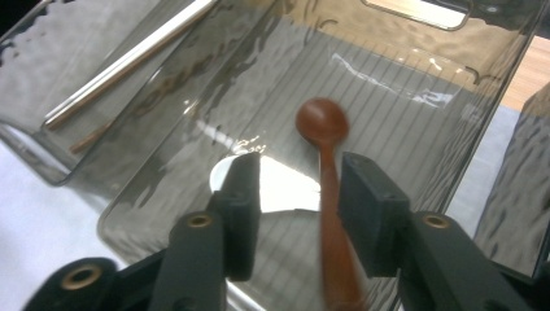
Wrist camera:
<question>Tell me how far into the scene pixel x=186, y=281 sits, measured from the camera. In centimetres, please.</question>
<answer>5.1 centimeters</answer>
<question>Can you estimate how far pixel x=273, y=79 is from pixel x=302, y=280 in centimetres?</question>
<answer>17.1 centimeters</answer>
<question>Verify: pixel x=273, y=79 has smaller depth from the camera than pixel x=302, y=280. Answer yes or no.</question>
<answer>no</answer>
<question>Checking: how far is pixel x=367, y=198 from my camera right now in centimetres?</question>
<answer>7.7 centimeters</answer>
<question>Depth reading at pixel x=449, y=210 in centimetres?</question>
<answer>20.1 centimeters</answer>
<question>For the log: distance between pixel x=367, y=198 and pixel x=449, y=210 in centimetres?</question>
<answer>16.1 centimeters</answer>
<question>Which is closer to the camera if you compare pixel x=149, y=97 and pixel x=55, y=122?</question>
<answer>pixel x=149, y=97</answer>
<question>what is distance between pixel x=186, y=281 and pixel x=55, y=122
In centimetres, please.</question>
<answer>31.4 centimeters</answer>
